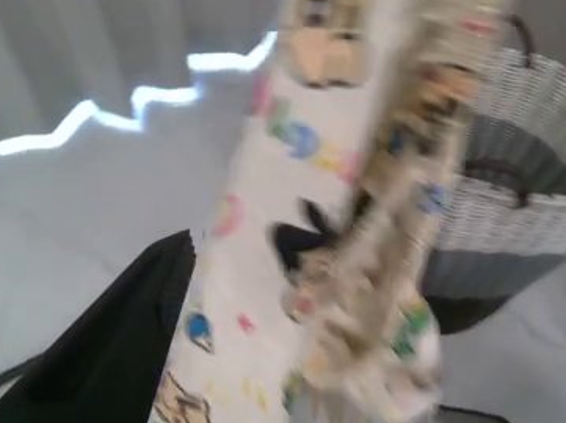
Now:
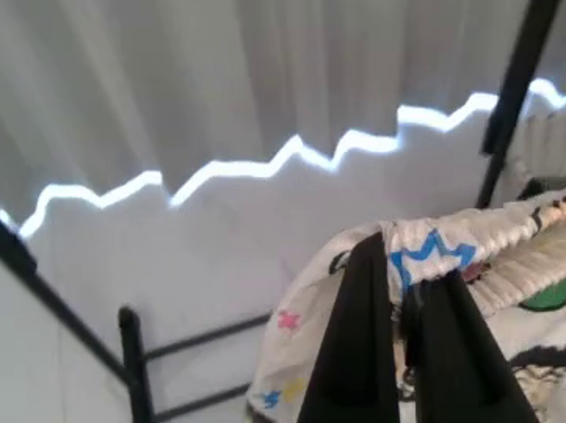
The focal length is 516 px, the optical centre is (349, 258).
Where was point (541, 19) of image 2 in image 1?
out of view
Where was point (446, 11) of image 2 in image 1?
out of view
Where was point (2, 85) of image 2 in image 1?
out of view
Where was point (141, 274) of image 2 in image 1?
out of view
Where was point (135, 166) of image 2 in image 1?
out of view
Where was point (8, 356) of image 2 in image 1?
out of view
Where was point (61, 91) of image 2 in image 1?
out of view
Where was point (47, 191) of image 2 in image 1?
out of view
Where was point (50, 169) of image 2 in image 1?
out of view
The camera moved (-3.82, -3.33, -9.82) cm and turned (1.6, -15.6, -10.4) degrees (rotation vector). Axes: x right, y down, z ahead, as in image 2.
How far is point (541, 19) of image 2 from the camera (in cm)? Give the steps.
In image 1: out of view, so can't triangulate
Estimated depth ≈ 63.6 cm
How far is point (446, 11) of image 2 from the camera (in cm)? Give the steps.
In image 1: out of view, so can't triangulate
Estimated depth ≈ 113.0 cm
